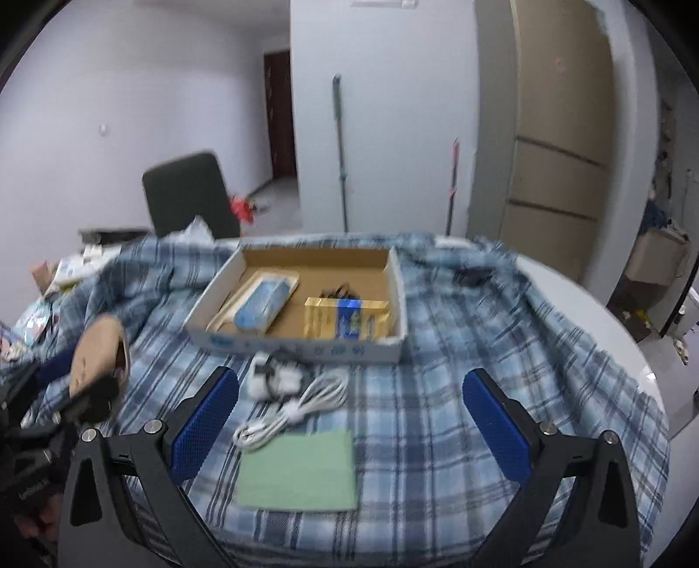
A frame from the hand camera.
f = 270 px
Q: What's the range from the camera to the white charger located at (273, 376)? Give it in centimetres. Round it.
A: 23
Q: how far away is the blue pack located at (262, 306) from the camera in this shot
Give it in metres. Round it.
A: 0.29
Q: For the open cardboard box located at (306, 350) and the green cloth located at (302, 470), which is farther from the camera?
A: open cardboard box
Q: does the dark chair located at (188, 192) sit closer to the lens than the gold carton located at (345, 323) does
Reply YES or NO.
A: NO.
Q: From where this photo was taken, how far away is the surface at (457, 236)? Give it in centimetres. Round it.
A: 145
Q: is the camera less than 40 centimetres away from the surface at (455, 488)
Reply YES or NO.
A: YES.
